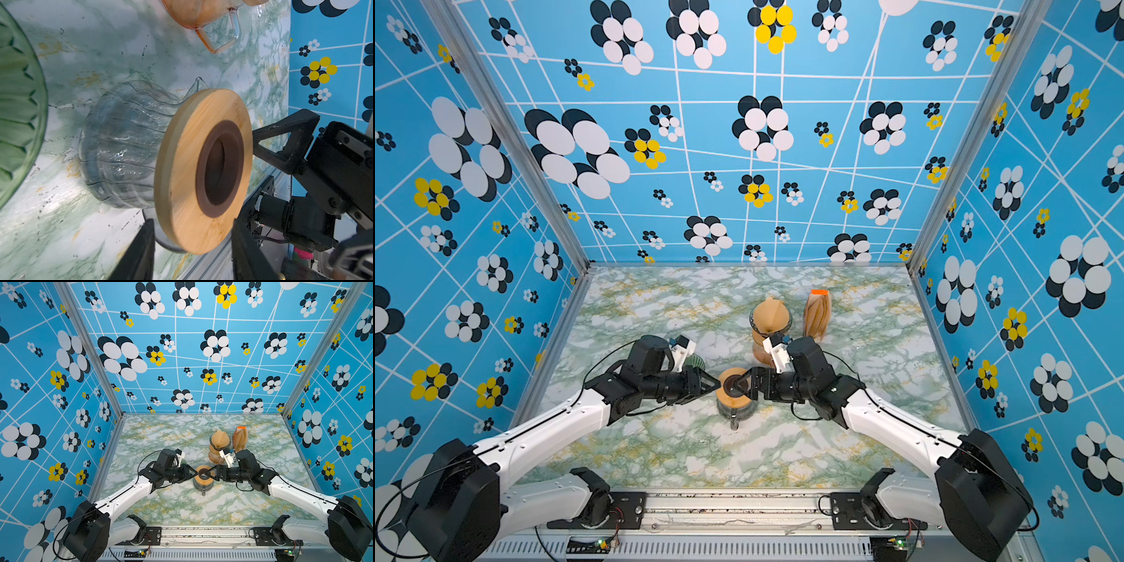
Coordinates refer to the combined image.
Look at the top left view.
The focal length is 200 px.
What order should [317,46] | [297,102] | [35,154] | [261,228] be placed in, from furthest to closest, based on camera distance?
1. [297,102]
2. [317,46]
3. [261,228]
4. [35,154]

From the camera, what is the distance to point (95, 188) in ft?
0.537

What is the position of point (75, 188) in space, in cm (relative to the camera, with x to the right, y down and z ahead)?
(-9.1, 3.6, 17.6)

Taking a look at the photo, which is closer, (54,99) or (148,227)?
(148,227)

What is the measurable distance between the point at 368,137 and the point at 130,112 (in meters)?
0.199

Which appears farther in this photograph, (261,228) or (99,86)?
(261,228)

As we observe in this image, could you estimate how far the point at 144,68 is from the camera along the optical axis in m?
0.206

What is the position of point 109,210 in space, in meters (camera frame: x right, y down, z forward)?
(-0.073, 0.061, 0.204)

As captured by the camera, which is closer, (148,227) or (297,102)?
(148,227)

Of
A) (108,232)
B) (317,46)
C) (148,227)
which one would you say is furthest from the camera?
(317,46)

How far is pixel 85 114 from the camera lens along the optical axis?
17.1 cm

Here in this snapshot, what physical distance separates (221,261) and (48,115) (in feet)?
1.202

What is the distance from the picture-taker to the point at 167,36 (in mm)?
220

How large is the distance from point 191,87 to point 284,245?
0.728 meters

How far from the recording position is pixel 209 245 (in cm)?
13.8

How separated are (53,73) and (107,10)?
7.0 cm

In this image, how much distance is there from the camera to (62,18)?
0.144 meters

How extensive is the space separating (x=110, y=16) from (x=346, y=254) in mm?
221

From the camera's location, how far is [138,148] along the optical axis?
13.9 cm

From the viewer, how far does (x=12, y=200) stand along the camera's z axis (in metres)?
0.146

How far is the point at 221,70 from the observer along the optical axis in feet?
1.027

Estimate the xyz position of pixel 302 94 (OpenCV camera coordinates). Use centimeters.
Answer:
(38.3, -14.4, 64.2)

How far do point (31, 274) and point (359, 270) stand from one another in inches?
8.31
